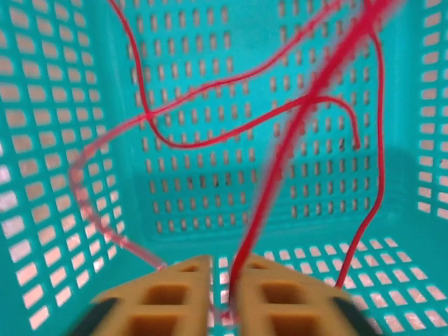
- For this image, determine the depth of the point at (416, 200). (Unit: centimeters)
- The point at (416, 200) sits about 18.9 centimeters away.
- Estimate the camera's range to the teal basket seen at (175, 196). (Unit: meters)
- Estimated at 0.196 meters.
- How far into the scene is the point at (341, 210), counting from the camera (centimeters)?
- Depth: 20.2 centimeters.
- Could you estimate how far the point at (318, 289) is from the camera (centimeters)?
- It's about 6.7 centimeters away.
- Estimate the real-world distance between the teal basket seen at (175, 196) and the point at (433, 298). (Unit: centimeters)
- Roughly 16.4 centimeters in a straight line.
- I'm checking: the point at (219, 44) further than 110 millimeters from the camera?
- Yes
